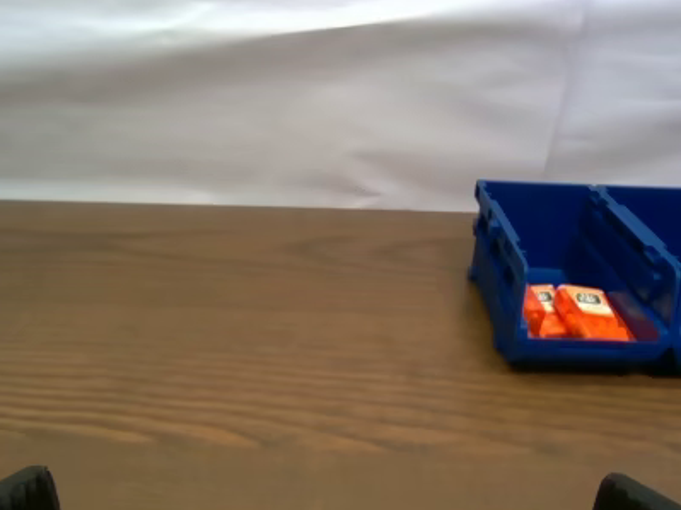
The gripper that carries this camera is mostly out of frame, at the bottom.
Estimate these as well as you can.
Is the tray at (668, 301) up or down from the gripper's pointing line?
Down.

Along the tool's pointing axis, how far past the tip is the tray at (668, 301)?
0.254 meters.

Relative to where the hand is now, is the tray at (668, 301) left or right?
Right.

